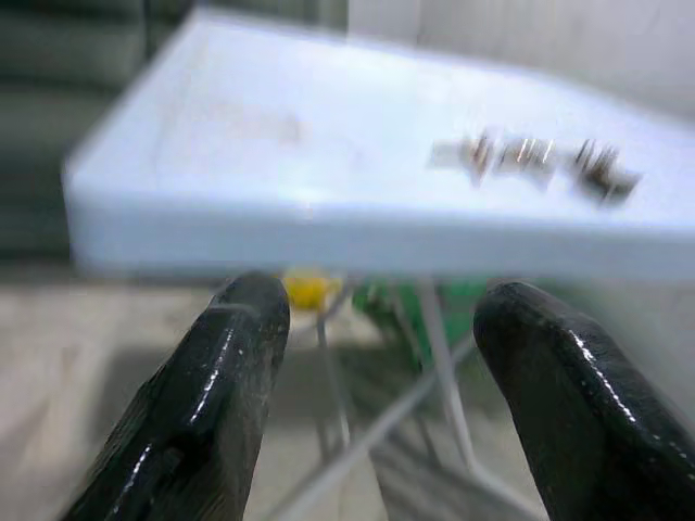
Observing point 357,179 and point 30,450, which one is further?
point 30,450

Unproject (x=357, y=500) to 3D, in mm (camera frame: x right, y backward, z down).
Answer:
(12, -851, 458)

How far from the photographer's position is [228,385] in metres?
0.062

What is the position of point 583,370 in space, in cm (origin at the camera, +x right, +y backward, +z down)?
(3.4, -6.5, 1.6)

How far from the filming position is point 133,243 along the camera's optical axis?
21.9cm

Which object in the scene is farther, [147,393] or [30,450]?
[30,450]

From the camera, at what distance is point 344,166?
0.278 meters

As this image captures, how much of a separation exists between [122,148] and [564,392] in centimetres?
25.0

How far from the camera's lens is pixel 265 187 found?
0.766 ft

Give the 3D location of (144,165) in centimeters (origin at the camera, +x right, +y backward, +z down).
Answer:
(-10.6, -22.9, -4.9)

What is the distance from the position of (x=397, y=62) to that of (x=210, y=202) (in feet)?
1.975

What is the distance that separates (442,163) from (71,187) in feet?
0.736

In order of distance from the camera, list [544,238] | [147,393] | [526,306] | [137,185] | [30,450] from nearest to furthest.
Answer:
1. [147,393]
2. [526,306]
3. [137,185]
4. [544,238]
5. [30,450]

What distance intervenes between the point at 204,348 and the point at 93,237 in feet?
0.597

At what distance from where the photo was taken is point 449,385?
65.4 centimetres

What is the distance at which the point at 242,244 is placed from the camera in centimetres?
23.1

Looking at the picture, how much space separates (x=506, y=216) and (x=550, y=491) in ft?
0.689

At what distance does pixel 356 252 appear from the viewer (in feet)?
0.820

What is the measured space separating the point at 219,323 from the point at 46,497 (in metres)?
0.973

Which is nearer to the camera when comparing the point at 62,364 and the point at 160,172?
the point at 160,172

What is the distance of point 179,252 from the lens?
22.5cm

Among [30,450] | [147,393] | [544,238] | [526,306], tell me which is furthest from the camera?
[30,450]

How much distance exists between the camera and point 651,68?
89.7 centimetres
